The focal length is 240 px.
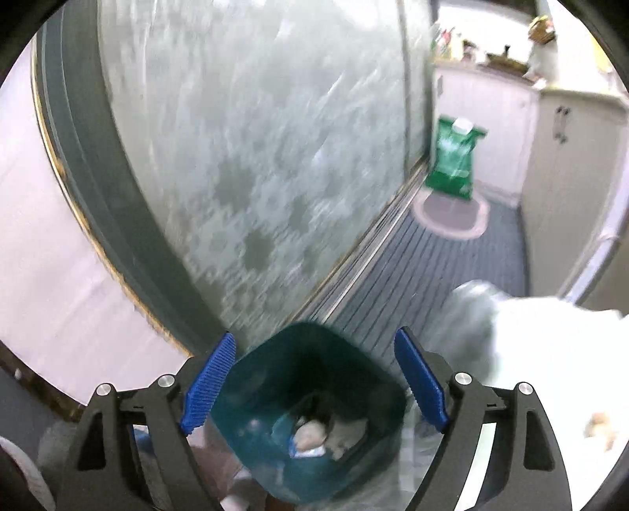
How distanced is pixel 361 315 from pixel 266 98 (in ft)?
1.965

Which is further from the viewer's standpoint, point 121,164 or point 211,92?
point 211,92

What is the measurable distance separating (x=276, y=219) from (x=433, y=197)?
101.5 centimetres

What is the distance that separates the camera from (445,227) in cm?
92.4

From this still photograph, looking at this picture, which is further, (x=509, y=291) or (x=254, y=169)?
(x=509, y=291)

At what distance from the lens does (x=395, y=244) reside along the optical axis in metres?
0.885

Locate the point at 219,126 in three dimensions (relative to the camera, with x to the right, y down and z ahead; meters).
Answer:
(-0.113, -0.164, 0.236)

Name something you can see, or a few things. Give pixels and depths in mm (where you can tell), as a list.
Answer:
- teal bin [275, 377]: 410 mm
- white tissue [311, 432]: 422 mm
- frosted patterned glass door [256, 157]
- oval mat [452, 214]: 983 mm
- green bag [452, 157]: 1000 mm

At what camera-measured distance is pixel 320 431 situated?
0.424 m

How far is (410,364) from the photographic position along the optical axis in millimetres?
91

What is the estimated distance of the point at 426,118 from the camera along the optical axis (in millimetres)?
1054

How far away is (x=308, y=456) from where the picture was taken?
1.338 ft

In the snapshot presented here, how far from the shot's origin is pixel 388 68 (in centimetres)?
50.2

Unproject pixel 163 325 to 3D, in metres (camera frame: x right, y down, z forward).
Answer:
(-0.179, 0.071, 0.240)

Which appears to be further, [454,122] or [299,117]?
[454,122]

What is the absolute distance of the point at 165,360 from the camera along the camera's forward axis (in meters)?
0.234

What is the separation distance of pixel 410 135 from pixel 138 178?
3.424 feet

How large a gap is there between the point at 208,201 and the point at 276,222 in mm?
136
